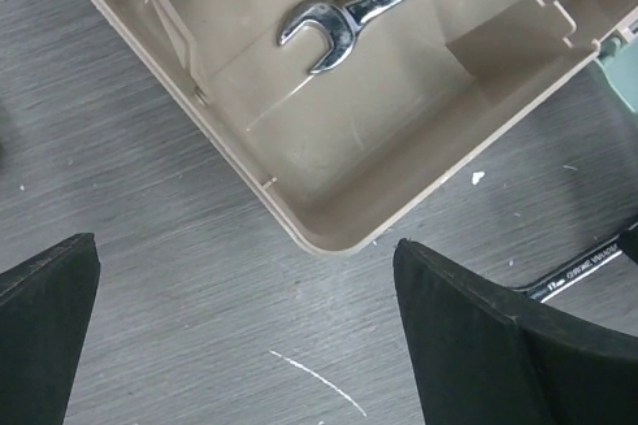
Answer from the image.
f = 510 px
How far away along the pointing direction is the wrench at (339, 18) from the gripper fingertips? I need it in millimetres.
About 216 mm.
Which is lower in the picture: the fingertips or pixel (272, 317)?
Pixel (272, 317).
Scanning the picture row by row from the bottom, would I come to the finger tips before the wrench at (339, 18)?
Yes.
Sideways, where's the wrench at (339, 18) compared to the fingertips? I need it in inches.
Right: 2.3 in.
